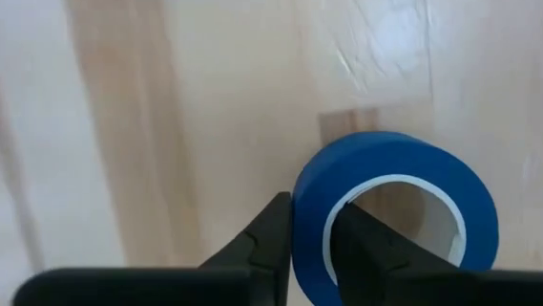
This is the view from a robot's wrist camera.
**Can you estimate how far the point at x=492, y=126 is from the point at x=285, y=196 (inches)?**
3.3

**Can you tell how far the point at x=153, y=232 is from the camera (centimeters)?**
13.3

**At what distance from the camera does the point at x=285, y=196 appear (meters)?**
0.101

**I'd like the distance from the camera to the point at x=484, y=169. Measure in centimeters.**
11.6

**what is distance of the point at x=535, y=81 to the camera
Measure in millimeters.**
109

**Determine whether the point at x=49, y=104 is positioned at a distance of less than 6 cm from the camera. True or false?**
false

